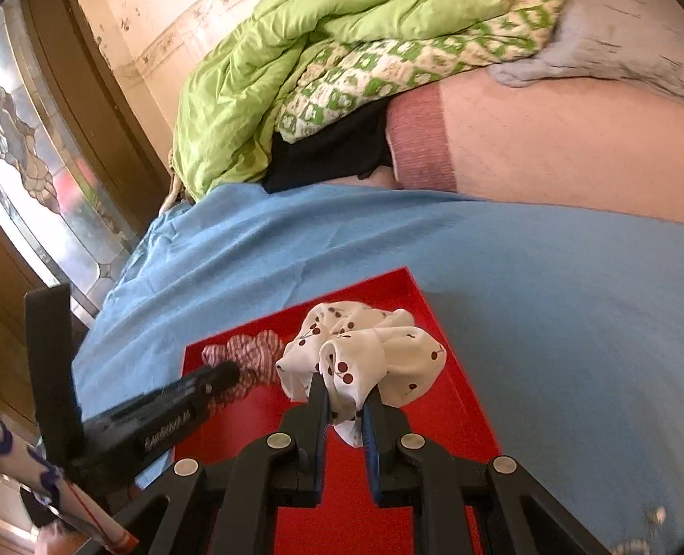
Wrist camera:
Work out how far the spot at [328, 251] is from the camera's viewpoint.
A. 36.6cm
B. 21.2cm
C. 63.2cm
A.
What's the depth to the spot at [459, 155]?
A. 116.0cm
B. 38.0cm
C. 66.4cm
B.
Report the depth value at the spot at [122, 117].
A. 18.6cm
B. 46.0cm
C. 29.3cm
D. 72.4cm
D.
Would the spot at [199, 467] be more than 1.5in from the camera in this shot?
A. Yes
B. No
A.
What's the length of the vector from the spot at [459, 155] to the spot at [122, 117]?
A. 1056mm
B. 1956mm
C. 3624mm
A.
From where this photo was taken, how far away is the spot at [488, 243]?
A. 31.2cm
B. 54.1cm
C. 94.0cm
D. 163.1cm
A.
